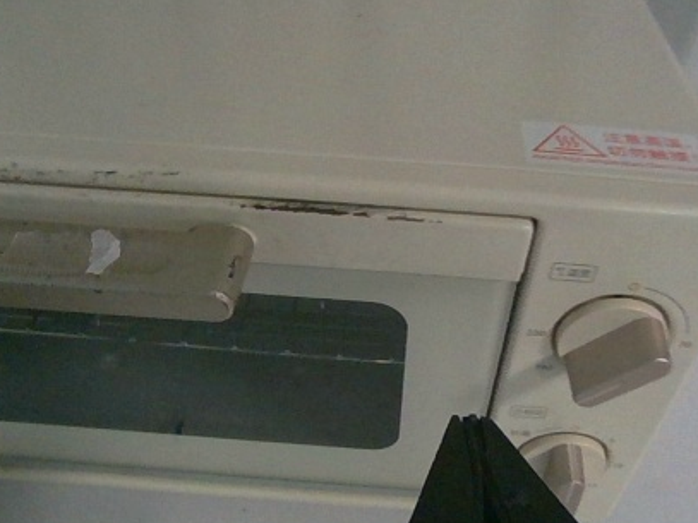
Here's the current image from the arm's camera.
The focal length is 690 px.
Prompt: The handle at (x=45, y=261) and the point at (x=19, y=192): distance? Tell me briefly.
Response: Looks like 25 mm.

